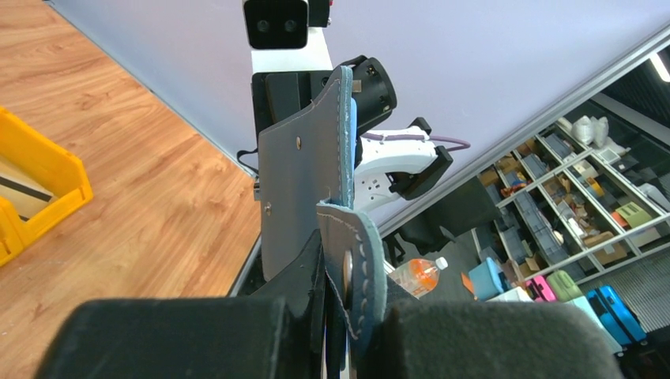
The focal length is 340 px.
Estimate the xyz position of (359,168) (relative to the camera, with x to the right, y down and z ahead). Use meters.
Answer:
(0.023, -0.031, 0.432)

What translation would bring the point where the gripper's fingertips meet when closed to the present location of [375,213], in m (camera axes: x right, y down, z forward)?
(0.101, 0.041, 0.842)

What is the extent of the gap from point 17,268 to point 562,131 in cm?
663.0

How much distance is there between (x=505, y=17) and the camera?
705 millimetres

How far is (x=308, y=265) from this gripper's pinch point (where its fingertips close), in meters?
0.052

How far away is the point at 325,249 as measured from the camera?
4.31 inches

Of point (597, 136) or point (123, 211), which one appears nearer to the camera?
point (123, 211)

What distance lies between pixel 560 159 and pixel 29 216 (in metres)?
6.081

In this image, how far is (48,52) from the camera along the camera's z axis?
0.656 m

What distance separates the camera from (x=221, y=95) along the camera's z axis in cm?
86.5

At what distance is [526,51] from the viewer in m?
0.734

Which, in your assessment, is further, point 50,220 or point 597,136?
point 597,136

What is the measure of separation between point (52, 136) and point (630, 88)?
21.922 ft

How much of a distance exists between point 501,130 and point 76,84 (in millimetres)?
928

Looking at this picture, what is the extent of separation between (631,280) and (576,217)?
0.927 meters

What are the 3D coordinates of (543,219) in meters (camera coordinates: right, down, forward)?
(2.805, 0.371, 4.694)

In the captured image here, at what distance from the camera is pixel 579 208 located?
4567mm

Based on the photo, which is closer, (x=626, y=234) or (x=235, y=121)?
(x=235, y=121)

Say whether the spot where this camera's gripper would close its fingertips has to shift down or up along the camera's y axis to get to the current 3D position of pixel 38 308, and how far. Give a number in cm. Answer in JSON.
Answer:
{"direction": "down", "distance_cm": 12.6}

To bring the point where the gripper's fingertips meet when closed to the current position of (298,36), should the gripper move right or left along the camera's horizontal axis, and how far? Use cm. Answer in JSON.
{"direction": "left", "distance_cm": 2.9}

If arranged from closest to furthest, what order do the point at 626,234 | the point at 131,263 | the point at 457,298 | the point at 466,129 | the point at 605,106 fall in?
the point at 131,263
the point at 466,129
the point at 457,298
the point at 626,234
the point at 605,106

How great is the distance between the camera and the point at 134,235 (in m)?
0.568

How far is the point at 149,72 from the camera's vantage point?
0.844 m

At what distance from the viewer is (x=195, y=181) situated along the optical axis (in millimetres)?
739

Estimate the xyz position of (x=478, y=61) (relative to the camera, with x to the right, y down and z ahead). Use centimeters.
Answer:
(30.7, -29.3, 75.6)

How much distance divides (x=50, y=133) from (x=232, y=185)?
1.148ft

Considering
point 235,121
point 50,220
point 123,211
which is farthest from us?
point 235,121
